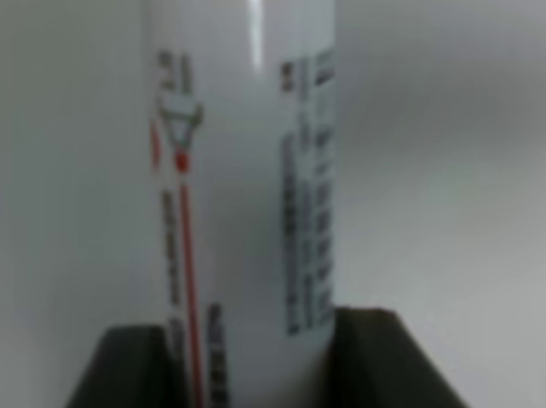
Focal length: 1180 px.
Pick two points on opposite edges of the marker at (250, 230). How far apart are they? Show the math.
Actual size ≈ 1.4 cm
Endpoints: (163, 230), (330, 230)
Size in pixels = 330 - 163 = 167 px
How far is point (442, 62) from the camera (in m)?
0.145
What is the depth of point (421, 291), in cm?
15.3
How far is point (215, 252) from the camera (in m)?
0.097
